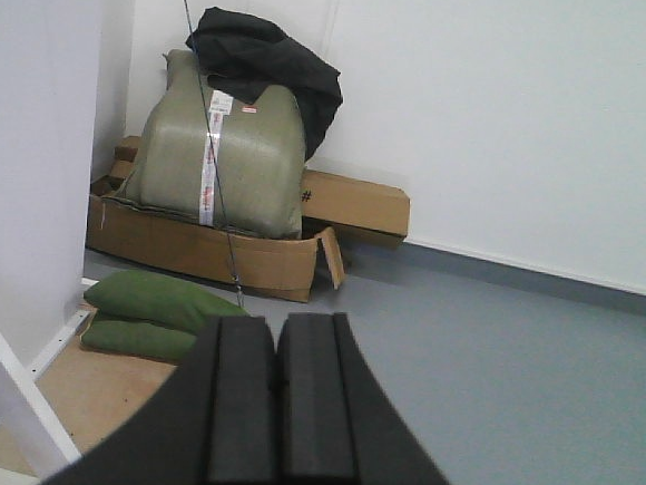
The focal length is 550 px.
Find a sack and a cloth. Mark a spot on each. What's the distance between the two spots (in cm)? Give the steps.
Sack: pixel (228, 149), depth ≈ 186.2 cm
Cloth: pixel (268, 60), depth ≈ 199.6 cm
Gap in the image plane ≈ 36.2 cm
Depth gap = 199.6 - 186.2 = 13.4 cm
Total distance = √(gap in the image plane² + depth gap²) = √(36.2² + 13.4²) = 38.6 cm
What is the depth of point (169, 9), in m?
2.240
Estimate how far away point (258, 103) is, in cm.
198.0
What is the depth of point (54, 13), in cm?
113.1
